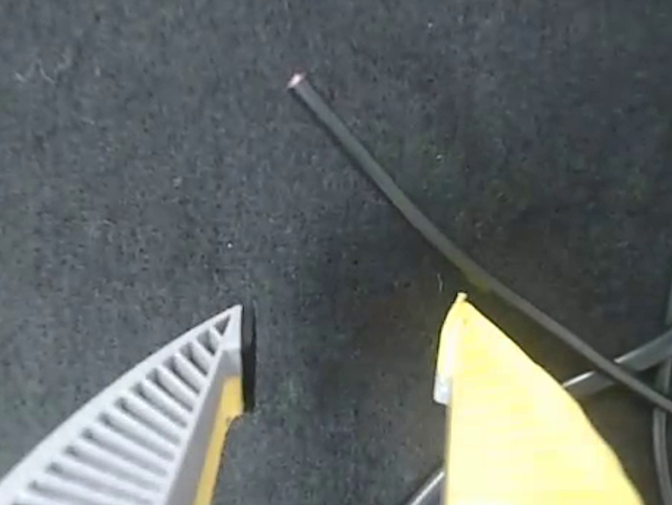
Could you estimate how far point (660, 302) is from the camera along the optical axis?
0.483 feet

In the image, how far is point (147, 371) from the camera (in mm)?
105

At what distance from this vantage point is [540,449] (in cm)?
9.3

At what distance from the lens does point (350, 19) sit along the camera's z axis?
0.466 feet

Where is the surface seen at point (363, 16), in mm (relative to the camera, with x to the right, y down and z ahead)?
(6, -50, 142)

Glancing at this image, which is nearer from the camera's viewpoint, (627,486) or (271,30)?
(627,486)

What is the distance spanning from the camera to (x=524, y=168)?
0.475 ft

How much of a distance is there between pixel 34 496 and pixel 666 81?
0.14 metres

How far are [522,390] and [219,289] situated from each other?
6.9 cm

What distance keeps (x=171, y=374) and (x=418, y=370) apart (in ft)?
0.20

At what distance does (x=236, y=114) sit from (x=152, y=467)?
3.17 inches

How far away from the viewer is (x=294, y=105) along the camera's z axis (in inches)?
5.64

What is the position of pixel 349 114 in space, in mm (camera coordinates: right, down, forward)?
(3, -30, 144)

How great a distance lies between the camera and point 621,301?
147 millimetres

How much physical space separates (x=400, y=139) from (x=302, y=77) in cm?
2.5

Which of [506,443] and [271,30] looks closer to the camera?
[506,443]

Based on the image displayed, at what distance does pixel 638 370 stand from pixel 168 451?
0.338 ft

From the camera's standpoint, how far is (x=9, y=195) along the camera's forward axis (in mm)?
144

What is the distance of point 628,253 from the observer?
5.76 inches

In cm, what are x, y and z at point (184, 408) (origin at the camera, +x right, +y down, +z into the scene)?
(-2.3, 2.3, 9.9)

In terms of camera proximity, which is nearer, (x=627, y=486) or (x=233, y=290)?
(x=627, y=486)
